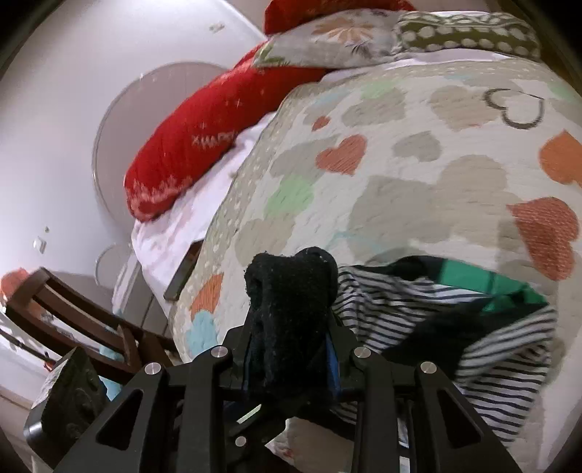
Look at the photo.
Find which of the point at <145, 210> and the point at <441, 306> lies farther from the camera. point at <145, 210>
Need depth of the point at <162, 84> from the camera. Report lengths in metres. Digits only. 1.061
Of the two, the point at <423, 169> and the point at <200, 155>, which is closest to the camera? point at <423, 169>
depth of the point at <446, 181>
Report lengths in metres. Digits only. 0.188
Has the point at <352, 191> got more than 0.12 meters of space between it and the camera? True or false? True.
